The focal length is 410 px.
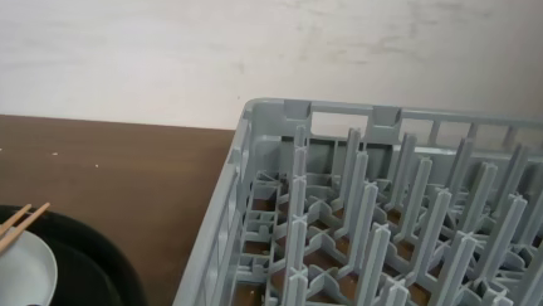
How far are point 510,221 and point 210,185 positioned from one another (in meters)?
0.30

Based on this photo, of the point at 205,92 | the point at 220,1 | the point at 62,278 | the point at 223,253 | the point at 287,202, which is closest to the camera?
the point at 223,253

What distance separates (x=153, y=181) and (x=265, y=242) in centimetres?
18.2

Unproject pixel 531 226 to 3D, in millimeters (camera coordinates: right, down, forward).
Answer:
(235, 67, 381)

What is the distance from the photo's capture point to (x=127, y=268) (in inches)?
12.52

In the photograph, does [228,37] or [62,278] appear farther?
[228,37]

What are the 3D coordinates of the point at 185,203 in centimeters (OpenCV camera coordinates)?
(-9.6, 5.6, 44.7)

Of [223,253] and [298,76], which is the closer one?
[223,253]

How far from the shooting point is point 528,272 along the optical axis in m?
0.27

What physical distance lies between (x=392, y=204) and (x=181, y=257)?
22.8 cm

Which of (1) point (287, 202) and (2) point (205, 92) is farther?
(2) point (205, 92)

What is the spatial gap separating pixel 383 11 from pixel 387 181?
0.23m

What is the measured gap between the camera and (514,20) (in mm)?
554

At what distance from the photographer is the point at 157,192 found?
0.47 m

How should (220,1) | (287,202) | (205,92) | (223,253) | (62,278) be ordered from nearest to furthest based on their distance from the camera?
(223,253)
(62,278)
(287,202)
(220,1)
(205,92)

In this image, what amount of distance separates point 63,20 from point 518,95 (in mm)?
651

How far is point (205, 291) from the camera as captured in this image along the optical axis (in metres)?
0.22

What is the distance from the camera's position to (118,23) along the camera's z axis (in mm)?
577

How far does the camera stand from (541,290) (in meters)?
0.27

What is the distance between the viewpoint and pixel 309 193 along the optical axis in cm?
45.4

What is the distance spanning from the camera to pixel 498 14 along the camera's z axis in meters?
0.55

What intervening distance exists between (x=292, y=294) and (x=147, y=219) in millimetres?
235

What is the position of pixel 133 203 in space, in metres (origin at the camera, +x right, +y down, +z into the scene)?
(-0.153, 0.056, 0.440)
